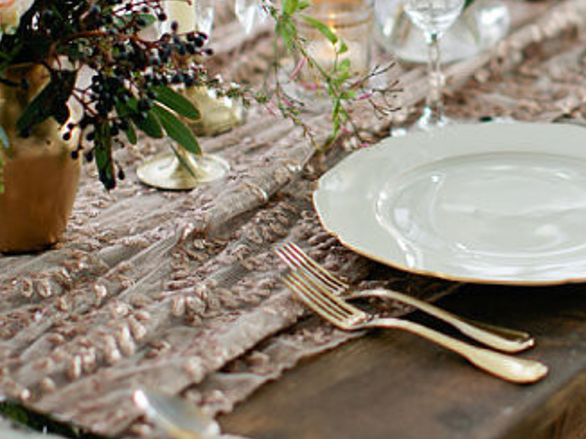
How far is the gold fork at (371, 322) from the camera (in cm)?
98.1
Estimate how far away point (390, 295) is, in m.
1.005
